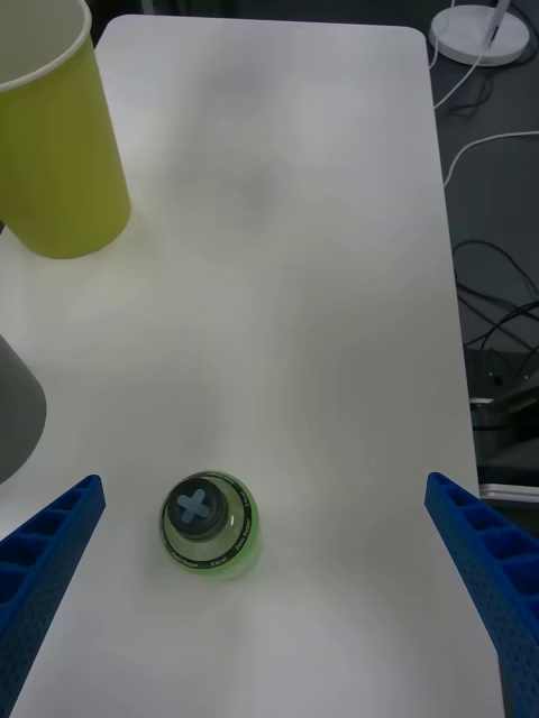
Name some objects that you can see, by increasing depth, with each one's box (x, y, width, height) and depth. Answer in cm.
green bottle: [159, 471, 100, 107]; 22.5 cm
yellow-green paper cup: [0, 0, 130, 258]; 47.9 cm
white round stand base: [429, 6, 101, 60]; 209.5 cm

